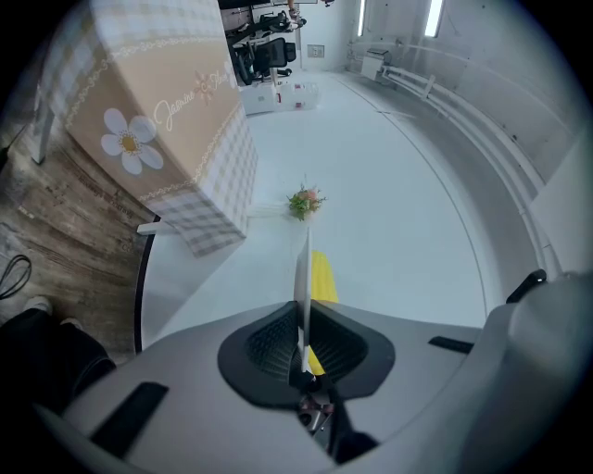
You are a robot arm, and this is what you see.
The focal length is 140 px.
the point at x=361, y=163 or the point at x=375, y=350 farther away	The point at x=361, y=163
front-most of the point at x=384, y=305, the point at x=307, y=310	The point at x=307, y=310
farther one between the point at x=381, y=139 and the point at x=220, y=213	The point at x=381, y=139
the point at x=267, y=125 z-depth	48.6 inches
